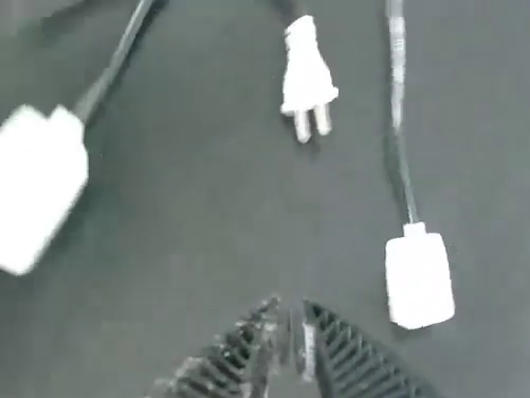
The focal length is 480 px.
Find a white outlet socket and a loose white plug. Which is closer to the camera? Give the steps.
White outlet socket: pixel (420, 277), depth ≈ 27.2 cm
Loose white plug: pixel (308, 72), depth ≈ 23.0 cm
Comparison: 23.0 < 27.2
Closer to the camera: loose white plug
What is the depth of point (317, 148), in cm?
25.0
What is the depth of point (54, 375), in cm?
21.8
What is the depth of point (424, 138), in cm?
27.4
